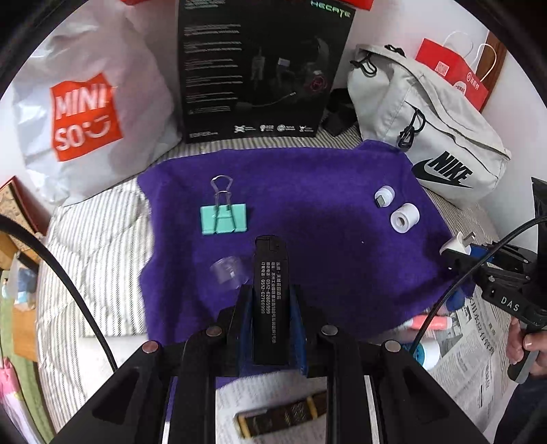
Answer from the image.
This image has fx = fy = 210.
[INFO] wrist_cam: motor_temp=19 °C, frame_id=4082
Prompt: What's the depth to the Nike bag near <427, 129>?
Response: 8.4 inches

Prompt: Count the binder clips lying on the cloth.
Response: One

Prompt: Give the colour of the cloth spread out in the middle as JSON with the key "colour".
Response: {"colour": "purple"}

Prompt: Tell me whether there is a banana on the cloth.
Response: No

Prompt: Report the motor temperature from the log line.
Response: 19 °C

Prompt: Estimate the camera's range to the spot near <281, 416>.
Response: 4.6 inches

